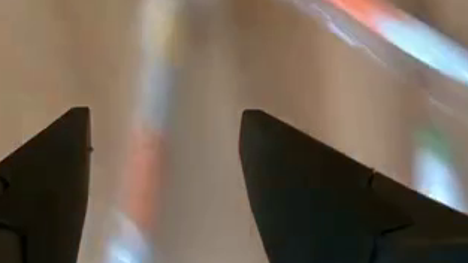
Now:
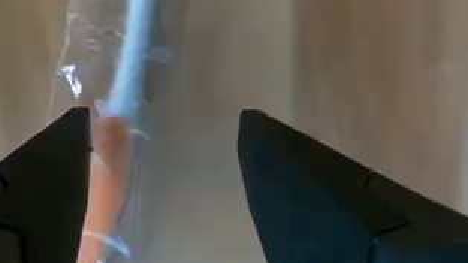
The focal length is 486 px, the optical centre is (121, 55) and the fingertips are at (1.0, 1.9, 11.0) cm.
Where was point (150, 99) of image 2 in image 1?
[177, 105]
